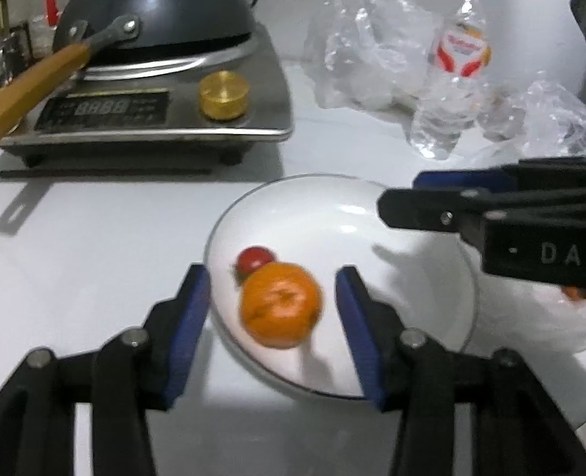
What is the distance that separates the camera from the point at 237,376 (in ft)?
0.574

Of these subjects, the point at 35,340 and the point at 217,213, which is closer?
the point at 35,340

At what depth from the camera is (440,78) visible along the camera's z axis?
31.0cm

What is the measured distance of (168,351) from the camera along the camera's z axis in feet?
0.251

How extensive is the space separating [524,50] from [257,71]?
29.90 inches

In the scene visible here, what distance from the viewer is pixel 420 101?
35.1cm

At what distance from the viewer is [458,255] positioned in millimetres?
219

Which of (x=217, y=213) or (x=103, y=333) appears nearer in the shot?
(x=103, y=333)

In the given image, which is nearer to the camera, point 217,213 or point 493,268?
point 493,268

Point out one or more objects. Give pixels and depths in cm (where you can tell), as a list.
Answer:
- glossy tomato (255,258)
- dimpled orange (281,305): 16.2 cm
- induction cooker (261,112): 25.5 cm
- tabletop (28,253): 20.4 cm

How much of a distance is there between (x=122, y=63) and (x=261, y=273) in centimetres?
25.5

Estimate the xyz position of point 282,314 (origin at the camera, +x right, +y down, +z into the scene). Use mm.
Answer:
(-5, 38, 161)

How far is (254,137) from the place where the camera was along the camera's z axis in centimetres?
24.5

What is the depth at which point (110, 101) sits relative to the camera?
9.37 inches

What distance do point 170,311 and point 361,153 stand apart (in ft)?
1.039

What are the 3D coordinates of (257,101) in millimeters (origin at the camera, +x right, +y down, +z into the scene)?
(-29, -113, 261)

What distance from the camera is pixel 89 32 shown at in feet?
0.859

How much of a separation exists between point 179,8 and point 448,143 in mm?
355
